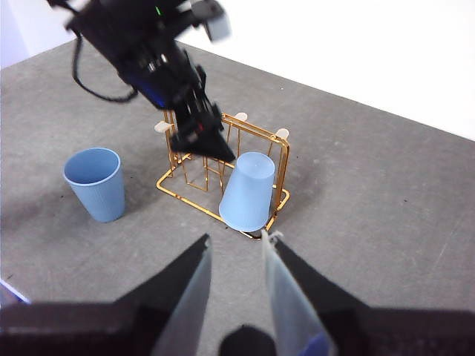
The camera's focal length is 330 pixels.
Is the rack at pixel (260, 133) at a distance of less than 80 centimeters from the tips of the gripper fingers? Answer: yes
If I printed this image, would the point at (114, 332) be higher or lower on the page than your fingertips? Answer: lower
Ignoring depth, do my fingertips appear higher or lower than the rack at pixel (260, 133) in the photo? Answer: lower
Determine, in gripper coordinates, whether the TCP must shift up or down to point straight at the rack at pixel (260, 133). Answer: down
